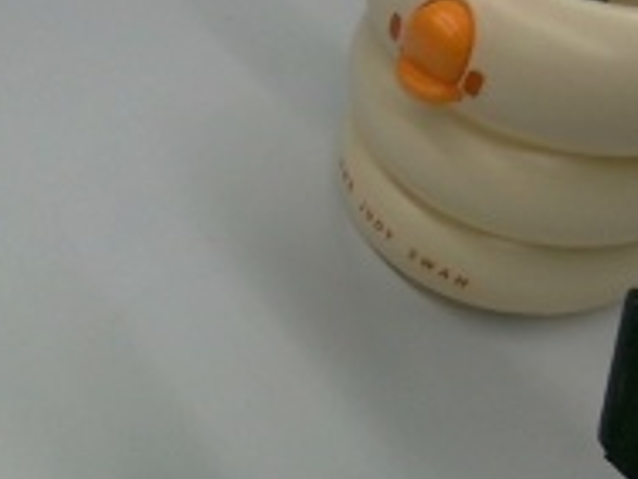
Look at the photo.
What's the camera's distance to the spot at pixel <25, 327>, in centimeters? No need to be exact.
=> Roughly 21 centimeters.
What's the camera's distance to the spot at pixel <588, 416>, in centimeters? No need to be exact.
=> Roughly 21 centimeters.
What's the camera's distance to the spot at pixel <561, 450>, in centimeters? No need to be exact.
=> Roughly 20 centimeters.
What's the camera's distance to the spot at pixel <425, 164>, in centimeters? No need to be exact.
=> Roughly 19 centimeters.
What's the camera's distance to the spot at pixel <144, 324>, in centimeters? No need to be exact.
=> Roughly 21 centimeters.
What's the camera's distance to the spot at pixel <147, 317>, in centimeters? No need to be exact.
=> Roughly 21 centimeters.
